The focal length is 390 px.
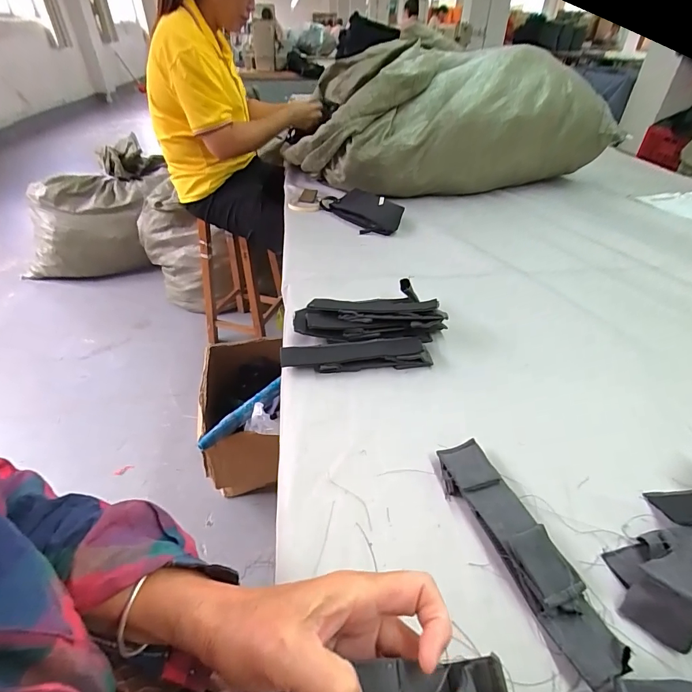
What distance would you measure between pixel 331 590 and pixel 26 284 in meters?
2.557

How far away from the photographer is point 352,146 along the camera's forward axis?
3.114 feet

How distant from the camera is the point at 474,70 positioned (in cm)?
104.2

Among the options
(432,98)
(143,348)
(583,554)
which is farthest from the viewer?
(143,348)

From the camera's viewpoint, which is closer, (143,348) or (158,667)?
(158,667)

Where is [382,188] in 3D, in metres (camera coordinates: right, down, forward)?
(0.093, -0.399, 1.002)

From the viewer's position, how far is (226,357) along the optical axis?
4.499ft

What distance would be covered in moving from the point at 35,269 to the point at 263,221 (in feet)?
5.696

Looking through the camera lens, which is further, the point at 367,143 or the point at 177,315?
the point at 177,315

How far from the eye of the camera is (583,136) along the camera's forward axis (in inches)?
43.38

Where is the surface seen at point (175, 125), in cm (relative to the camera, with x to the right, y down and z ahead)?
(-50.6, -65.3, 116.8)

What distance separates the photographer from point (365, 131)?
93.5 centimetres

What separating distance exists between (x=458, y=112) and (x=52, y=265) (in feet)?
7.118

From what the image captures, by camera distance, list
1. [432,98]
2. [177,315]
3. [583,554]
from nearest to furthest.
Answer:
[583,554], [432,98], [177,315]

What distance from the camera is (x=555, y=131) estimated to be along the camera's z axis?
42.25 inches

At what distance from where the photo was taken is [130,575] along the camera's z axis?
0.225 metres

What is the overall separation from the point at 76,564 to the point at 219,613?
0.304ft

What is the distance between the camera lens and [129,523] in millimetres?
268

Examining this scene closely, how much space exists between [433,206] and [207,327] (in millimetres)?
1068

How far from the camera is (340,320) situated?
55.5cm

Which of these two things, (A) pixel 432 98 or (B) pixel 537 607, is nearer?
(B) pixel 537 607

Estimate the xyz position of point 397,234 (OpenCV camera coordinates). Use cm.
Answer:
(11.3, -24.5, 87.1)

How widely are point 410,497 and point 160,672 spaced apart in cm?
23.4
